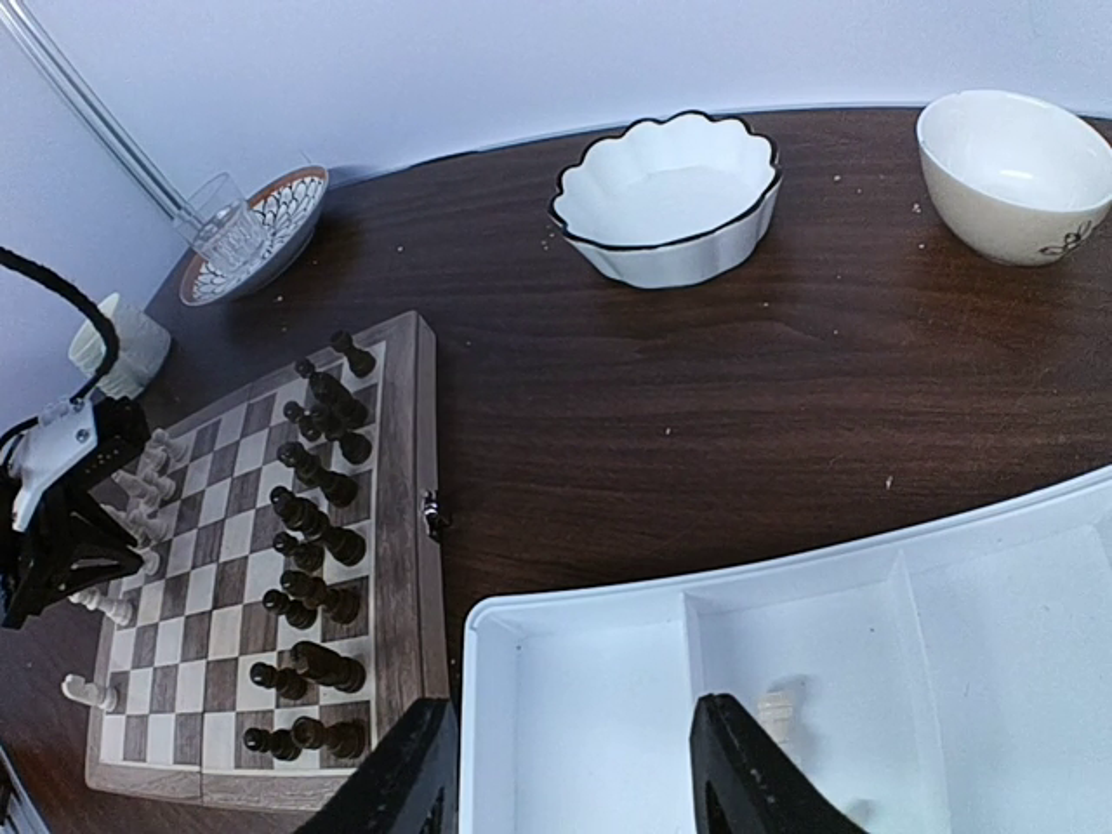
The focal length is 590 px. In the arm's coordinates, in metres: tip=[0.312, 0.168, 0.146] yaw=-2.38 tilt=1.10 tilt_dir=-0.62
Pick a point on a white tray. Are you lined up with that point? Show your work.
White tray: at (695, 600)
Going straight down, the gripper lands at: (697, 759)
Error right in the image: about 0.009 m
Error up in the image: about 0.058 m
Image right, in the arm's axes = (cos(yaw), sin(yaw)) = (cos(-2.38), sin(-2.38)) = (-0.724, -0.690)
Image up, in the arm's axes = (-sin(yaw), cos(yaw)) = (0.690, -0.724)
Move = error right * image right + error up * image up = 0.009 * (-0.724, -0.690) + 0.058 * (0.690, -0.724) = (0.034, -0.048) m
Target = tip + move = (0.312, 0.168) + (0.034, -0.048) = (0.346, 0.120) m
Distance to move = sqrt(0.034^2 + (-0.048)^2) = 0.059 m
Lined up (within 0.02 m)? 0.059 >= 0.02, so no
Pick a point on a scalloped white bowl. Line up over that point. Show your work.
Scalloped white bowl: at (668, 190)
Going straight down, the gripper lands at: (697, 759)
Error right in the image: about 0.031 m (as if seen from straight overhead; perspective puts the point's pixel left of the landing spot)
Error up in the image: about 0.330 m
Image right, in the arm's axes = (cos(yaw), sin(yaw)) = (cos(-2.38), sin(-2.38)) = (-0.724, -0.690)
Image up, in the arm's axes = (-sin(yaw), cos(yaw)) = (0.690, -0.724)
Move = error right * image right + error up * image up = 0.031 * (-0.724, -0.690) + 0.330 * (0.690, -0.724) = (0.205, -0.260) m
Target = tip + move = (0.312, 0.168) + (0.205, -0.260) = (0.517, -0.092) m
Distance to move = sqrt(0.205^2 + (-0.260)^2) = 0.331 m
Lined up before the move (within 0.02 m)? 0.331 >= 0.02, so no
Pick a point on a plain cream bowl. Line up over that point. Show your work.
Plain cream bowl: at (1017, 174)
Going straight down, the gripper lands at: (697, 759)
Error right in the image: about 0.246 m
Error up in the image: about 0.252 m
Image right, in the arm's axes = (cos(yaw), sin(yaw)) = (cos(-2.38), sin(-2.38)) = (-0.724, -0.690)
Image up, in the arm's axes = (-sin(yaw), cos(yaw)) = (0.690, -0.724)
Move = error right * image right + error up * image up = 0.246 * (-0.724, -0.690) + 0.252 * (0.690, -0.724) = (-0.004, -0.352) m
Target = tip + move = (0.312, 0.168) + (-0.004, -0.352) = (0.308, -0.184) m
Distance to move = sqrt((-0.004)^2 + (-0.352)^2) = 0.352 m
Lined up before the move (within 0.02 m)? 0.352 >= 0.02, so no
